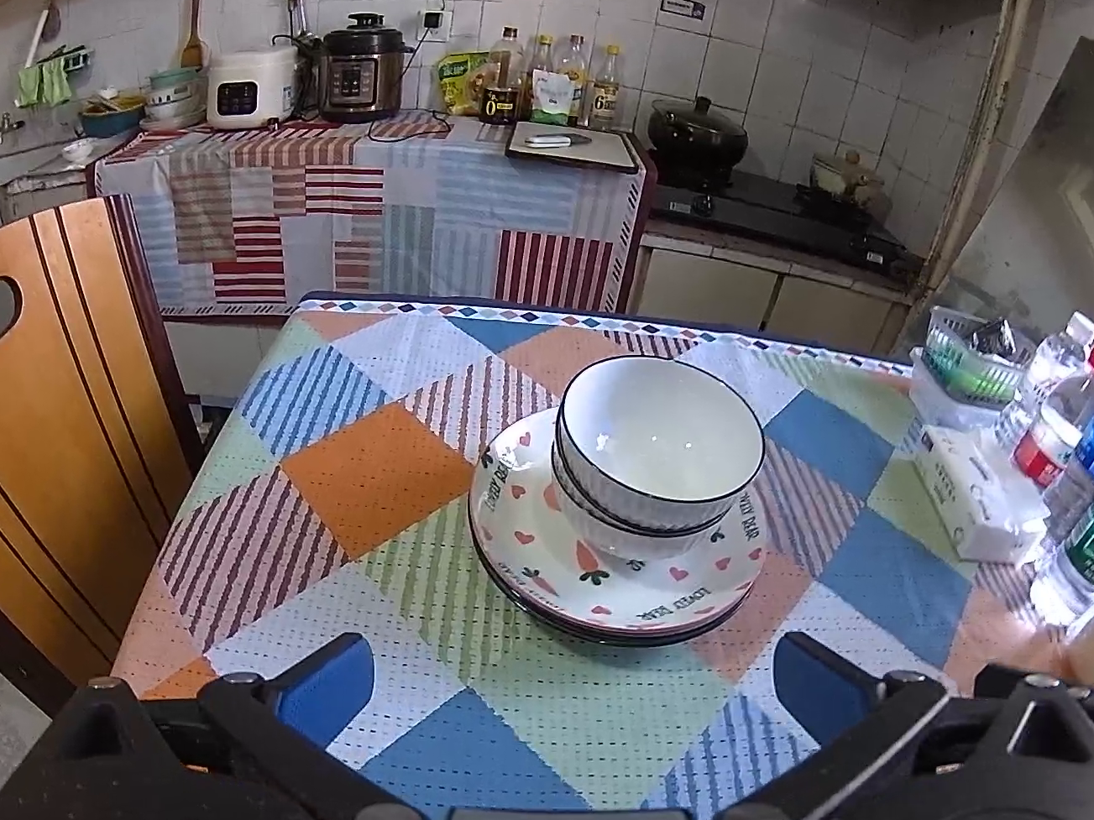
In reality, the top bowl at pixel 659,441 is 12cm wide.
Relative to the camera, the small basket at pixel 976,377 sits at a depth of 56cm.
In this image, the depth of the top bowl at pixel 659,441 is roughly 35cm.
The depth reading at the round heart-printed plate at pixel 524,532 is 41cm.
